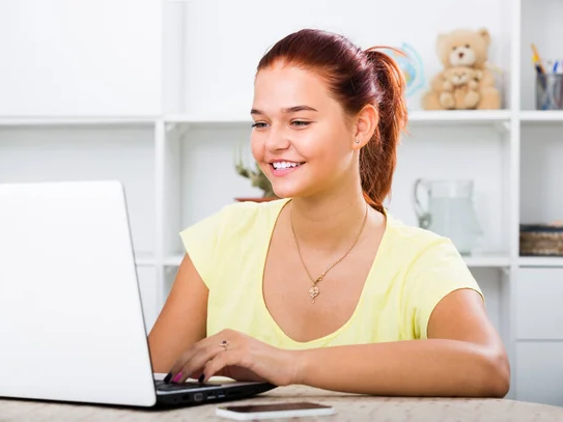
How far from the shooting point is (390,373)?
1233 mm

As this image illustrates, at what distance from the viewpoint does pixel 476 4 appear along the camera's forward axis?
3188 millimetres

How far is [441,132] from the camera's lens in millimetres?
3222

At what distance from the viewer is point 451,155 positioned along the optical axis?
3.22 meters

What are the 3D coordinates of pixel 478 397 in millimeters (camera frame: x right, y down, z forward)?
(274, 259, 1275)

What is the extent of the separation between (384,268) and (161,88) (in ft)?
4.97

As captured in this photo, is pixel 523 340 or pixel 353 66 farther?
pixel 523 340

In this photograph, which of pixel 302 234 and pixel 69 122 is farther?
pixel 69 122

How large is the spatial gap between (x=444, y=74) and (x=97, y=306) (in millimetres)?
2195

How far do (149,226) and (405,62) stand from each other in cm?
107

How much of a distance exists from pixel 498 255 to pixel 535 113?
0.48 meters

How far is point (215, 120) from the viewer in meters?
3.00

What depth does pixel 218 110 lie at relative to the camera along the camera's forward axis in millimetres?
3289

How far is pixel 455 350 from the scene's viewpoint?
1291 millimetres

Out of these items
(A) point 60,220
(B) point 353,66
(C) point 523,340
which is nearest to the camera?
(A) point 60,220

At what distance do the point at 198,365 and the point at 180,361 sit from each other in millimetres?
36

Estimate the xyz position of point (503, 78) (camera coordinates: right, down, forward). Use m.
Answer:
(0.76, -0.45, 3.13)

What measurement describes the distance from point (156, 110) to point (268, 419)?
213 centimetres

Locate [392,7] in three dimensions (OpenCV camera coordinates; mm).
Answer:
(389, -713, 3213)

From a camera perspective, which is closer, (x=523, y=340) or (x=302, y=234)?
(x=302, y=234)

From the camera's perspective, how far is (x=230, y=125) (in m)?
3.23

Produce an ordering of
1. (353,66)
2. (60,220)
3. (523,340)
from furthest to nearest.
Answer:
1. (523,340)
2. (353,66)
3. (60,220)

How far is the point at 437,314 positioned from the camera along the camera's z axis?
152 centimetres
